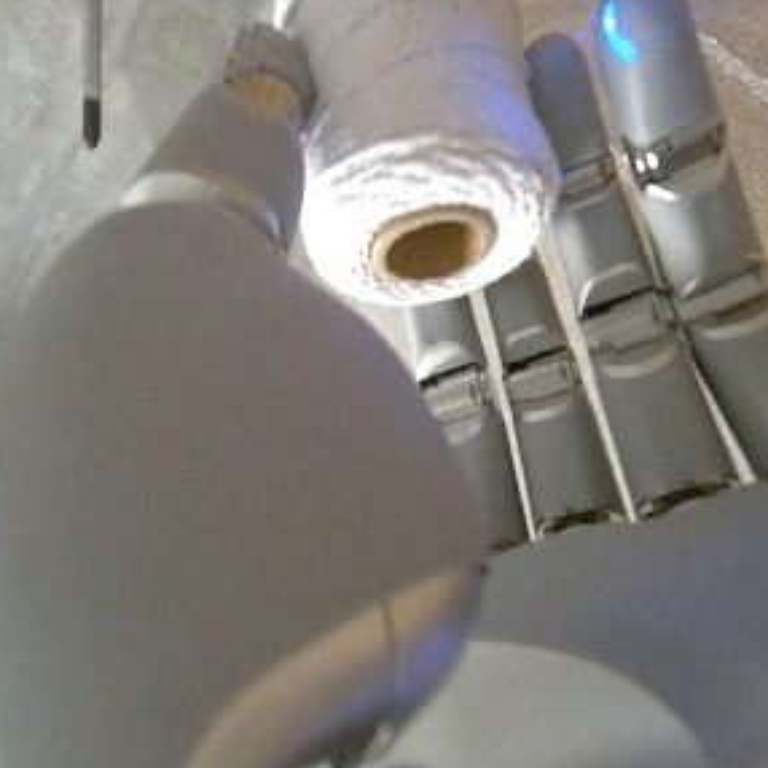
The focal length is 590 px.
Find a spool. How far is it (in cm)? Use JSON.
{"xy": [409, 138], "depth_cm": 10.0}
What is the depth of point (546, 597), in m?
0.064
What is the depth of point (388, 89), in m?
0.104
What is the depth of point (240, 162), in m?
0.086
